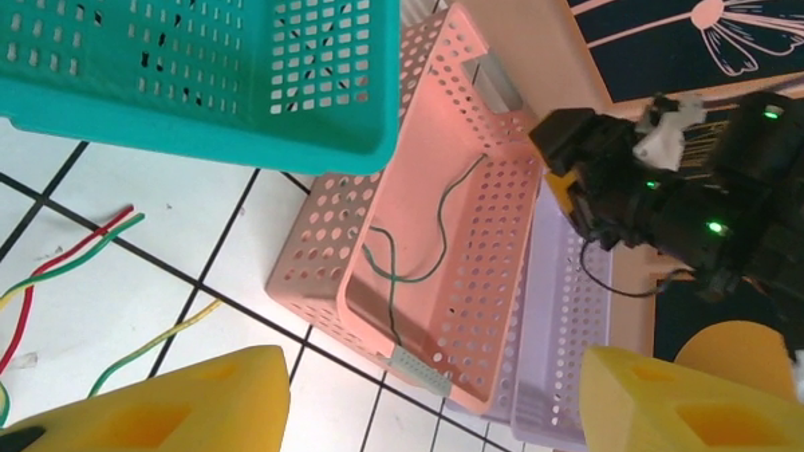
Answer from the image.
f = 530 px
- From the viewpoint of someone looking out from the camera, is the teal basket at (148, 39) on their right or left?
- Left.
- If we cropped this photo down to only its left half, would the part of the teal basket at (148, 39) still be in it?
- Yes.
